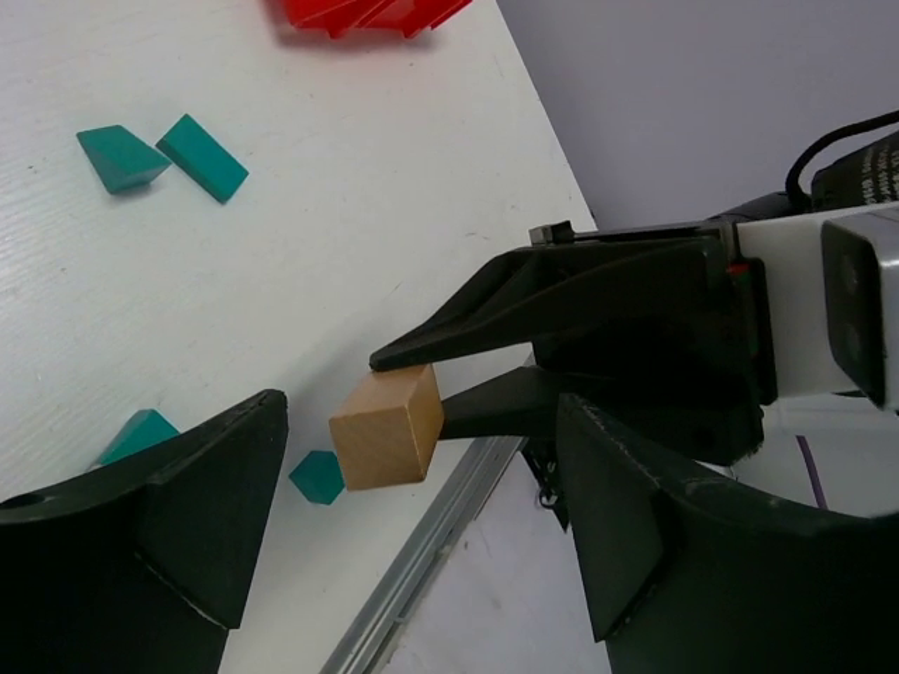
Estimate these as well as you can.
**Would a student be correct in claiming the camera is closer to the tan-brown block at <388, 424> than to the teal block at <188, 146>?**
yes

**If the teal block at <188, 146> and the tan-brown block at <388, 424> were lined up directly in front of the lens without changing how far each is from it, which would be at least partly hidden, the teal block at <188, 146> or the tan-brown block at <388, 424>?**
the teal block

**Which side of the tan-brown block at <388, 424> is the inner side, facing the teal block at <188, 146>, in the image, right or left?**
left

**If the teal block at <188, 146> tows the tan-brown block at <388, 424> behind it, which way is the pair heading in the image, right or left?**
left

